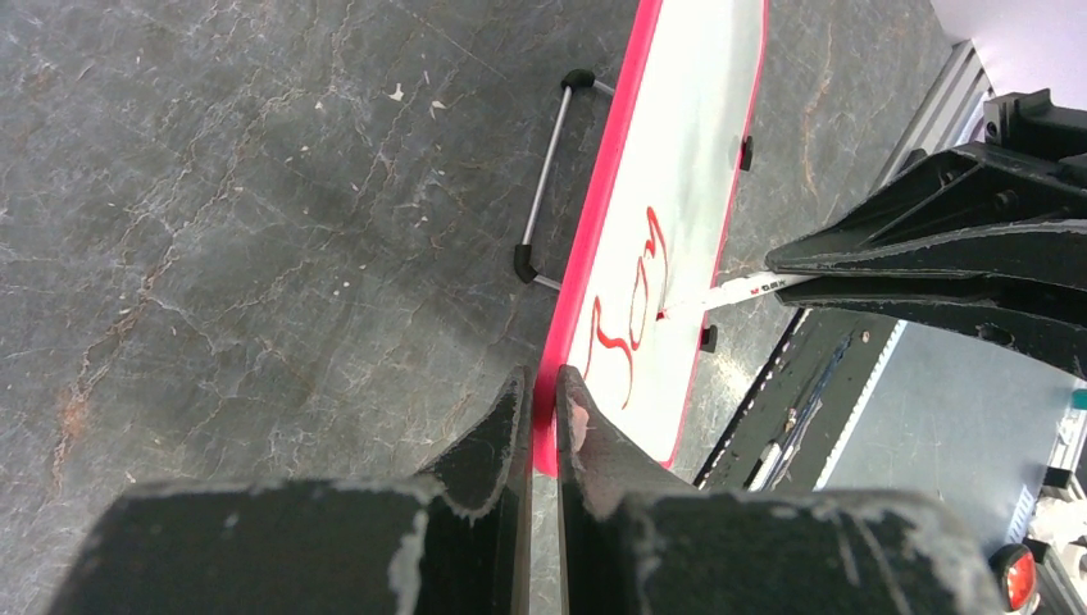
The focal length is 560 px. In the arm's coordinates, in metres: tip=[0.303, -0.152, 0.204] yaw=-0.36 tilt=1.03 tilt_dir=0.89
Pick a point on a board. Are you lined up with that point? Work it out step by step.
Board: pixel (646, 249)
Where the gripper would land if lowered vertically: (391, 362)
Offset right in the picture ≈ 0.061 m
Offset up in the picture ≈ 0.045 m
Picture right, in the arm's axes = (cos(yaw), sin(yaw)) = (cos(-0.36), sin(-0.36)) = (0.936, -0.352)
Picture up, in the arm's axes = (-sin(yaw), cos(yaw)) = (0.352, 0.936)
Move = offset right * picture right + offset up * picture up = 0.061 * (0.936, -0.352) + 0.045 * (0.352, 0.936) = (0.073, 0.021) m
Target = tip + move = (0.303, -0.152) + (0.073, 0.021) = (0.376, -0.131) m
Distance to move = sqrt(0.073^2 + 0.021^2) = 0.076 m
Lined up (within 0.02 m)? 0.076 >= 0.02, so no
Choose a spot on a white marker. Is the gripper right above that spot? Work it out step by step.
White marker: pixel (749, 287)
Where the gripper would land if lowered vertically: (391, 362)
Offset right in the picture ≈ 0.116 m
Offset up in the picture ≈ 0.034 m
Picture right, in the arm's axes = (cos(yaw), sin(yaw)) = (cos(-0.36), sin(-0.36)) = (0.936, -0.352)
Picture up, in the arm's axes = (-sin(yaw), cos(yaw)) = (0.352, 0.936)
Move = offset right * picture right + offset up * picture up = 0.116 * (0.936, -0.352) + 0.034 * (0.352, 0.936) = (0.121, -0.009) m
Target = tip + move = (0.303, -0.152) + (0.121, -0.009) = (0.424, -0.161) m
Distance to move = sqrt(0.121^2 + (-0.009)^2) = 0.121 m
Lined up (within 0.02 m)? 0.121 >= 0.02, so no
